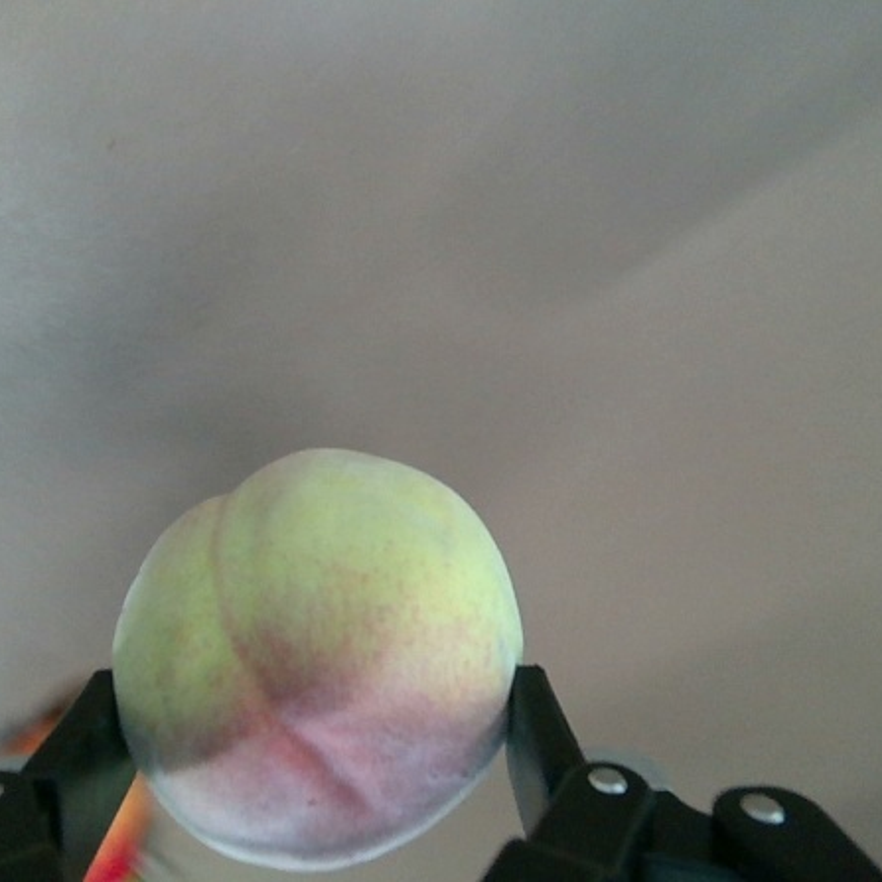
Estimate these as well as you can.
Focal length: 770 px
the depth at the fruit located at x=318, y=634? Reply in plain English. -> Maybe 12.3 centimetres.
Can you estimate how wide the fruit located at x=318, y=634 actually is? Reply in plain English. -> Just about 7.3 centimetres.
